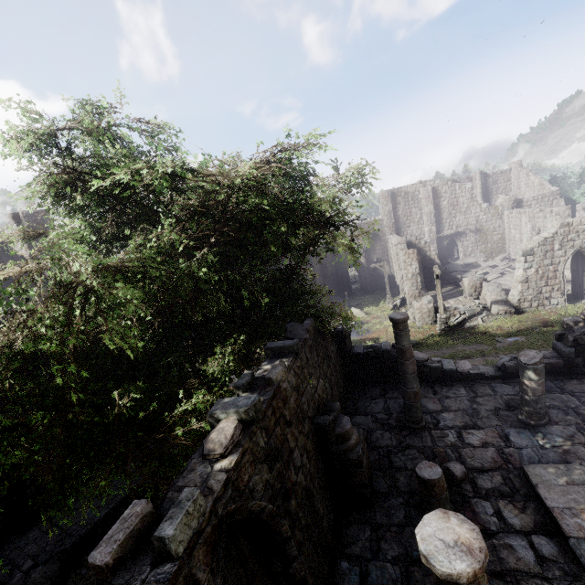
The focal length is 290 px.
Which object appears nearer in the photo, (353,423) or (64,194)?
(64,194)

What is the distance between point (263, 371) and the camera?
20.5 ft

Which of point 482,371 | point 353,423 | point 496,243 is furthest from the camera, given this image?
point 496,243

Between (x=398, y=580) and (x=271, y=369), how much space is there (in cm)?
501

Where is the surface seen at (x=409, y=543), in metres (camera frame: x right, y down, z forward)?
(2.61, 5.63, 6.56)

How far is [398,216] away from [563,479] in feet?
122

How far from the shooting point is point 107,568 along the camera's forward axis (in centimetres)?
264

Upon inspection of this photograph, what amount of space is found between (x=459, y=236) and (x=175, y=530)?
4395 cm

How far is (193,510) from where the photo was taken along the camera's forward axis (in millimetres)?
2990

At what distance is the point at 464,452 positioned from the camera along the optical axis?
853 cm

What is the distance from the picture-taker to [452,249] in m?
47.3

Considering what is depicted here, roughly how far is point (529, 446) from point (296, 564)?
7.46m

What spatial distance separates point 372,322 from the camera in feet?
87.0

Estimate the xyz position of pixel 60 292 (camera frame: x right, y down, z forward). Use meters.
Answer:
(-3.41, 0.01, 4.31)

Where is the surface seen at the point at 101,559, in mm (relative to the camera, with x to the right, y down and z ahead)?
(-1716, 2396, 2621)

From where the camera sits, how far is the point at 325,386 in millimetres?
8688

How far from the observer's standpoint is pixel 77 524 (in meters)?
11.0

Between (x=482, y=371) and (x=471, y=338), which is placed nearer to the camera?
(x=482, y=371)

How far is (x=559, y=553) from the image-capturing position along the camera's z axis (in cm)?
574

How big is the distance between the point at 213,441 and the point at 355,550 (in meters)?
5.28

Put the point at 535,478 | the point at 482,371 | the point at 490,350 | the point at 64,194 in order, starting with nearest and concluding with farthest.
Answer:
the point at 64,194 < the point at 535,478 < the point at 482,371 < the point at 490,350

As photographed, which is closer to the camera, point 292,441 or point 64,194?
point 292,441

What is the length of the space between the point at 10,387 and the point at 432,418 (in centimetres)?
1594
